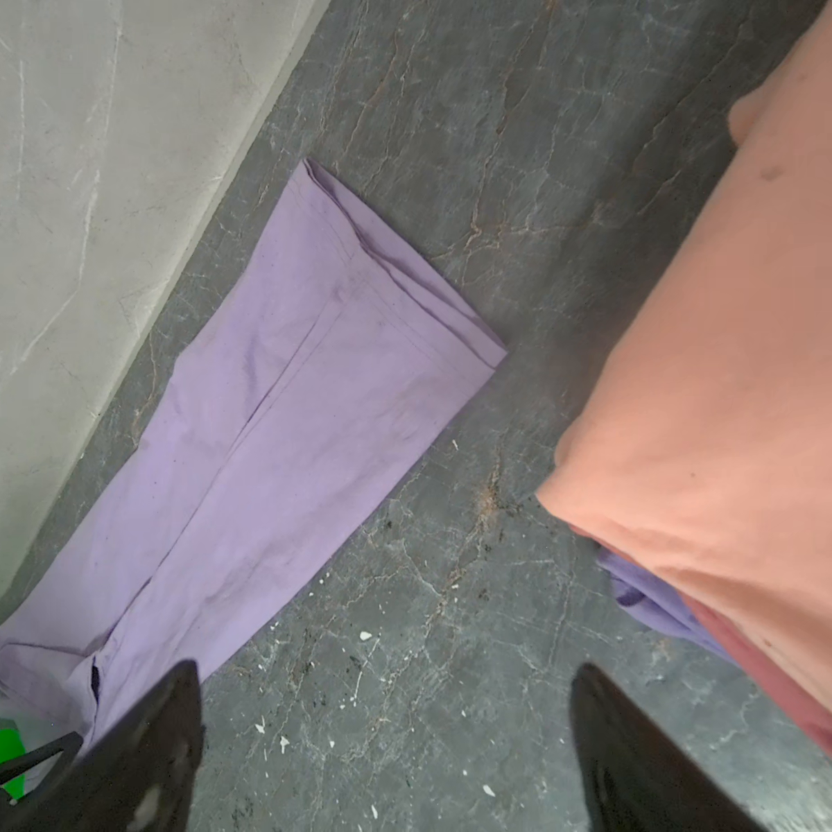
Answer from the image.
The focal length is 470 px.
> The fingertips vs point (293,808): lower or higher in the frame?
Higher.
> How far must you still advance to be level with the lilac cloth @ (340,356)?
Around 252 mm.
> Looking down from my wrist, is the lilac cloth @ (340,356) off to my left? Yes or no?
Yes.
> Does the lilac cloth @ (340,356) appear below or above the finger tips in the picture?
Above.
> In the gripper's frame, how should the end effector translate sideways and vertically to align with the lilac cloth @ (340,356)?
Left: 30 mm; down: 25 mm.
